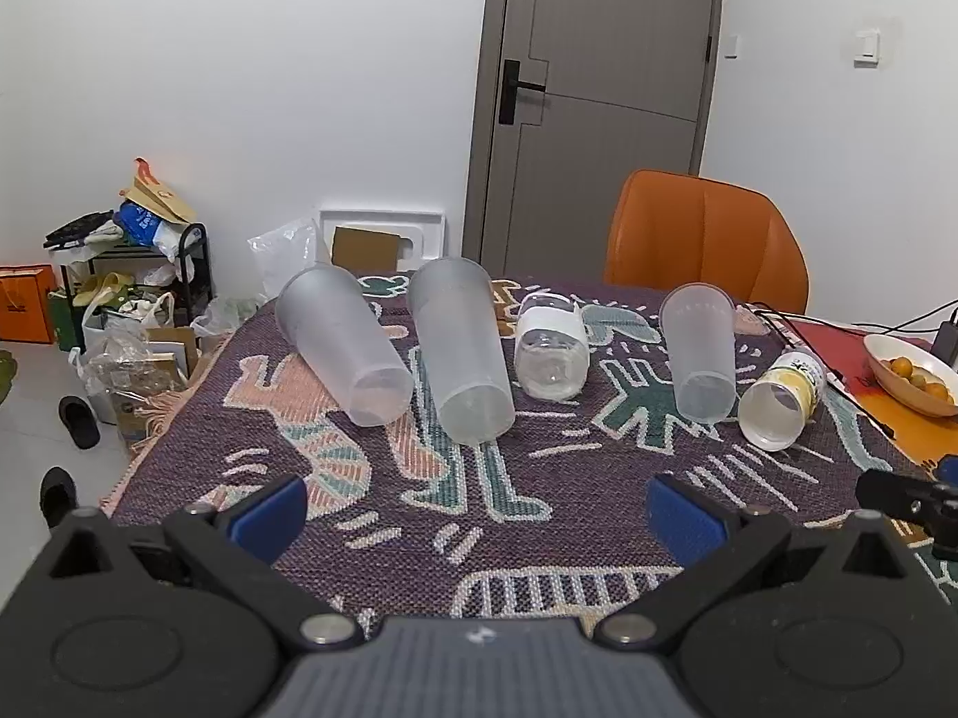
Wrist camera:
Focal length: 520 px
Query: Which is further into the scene, the patterned cloth at (x=533, y=523) or the plastic bottle at (x=553, y=345)? Tell me briefly.
Result: Probably the plastic bottle.
Query: How wide do my fingers need to spread to hold the plastic bottle at (x=553, y=345) (centimeters)? Tell me briefly.
Result: Maybe 6.0 centimeters.
